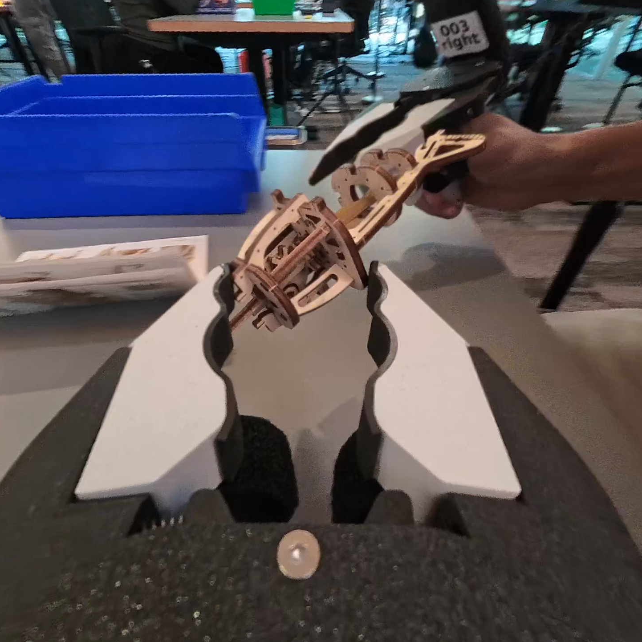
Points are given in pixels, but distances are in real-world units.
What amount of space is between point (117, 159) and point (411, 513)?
0.386 meters

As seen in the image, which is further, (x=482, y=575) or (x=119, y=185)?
(x=119, y=185)

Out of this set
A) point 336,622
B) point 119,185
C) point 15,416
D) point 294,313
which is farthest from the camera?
point 119,185

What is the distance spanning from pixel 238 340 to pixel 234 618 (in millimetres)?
209

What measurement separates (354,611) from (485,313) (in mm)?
263

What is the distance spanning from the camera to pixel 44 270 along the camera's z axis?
7.74 inches

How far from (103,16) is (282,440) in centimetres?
256.2

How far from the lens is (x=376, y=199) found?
148 mm

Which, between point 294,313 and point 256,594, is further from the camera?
point 294,313

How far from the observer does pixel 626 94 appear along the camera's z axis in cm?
365.5

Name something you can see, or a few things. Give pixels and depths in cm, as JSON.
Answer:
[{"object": "wooden model", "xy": [294, 262], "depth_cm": 12.5}, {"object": "blue bin", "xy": [99, 155], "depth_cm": 32.1}, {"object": "booklet", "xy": [39, 276], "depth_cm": 20.1}]

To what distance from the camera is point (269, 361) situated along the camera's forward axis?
23.6cm

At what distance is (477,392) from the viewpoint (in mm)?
83

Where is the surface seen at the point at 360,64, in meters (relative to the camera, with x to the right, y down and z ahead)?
(0.495, -3.300, 4.448)

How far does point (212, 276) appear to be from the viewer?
0.394 feet

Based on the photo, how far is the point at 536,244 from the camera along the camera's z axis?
1.575 m

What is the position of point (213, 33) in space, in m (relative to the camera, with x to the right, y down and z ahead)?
(-0.425, -1.130, 1.327)

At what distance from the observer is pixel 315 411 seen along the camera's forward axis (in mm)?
211
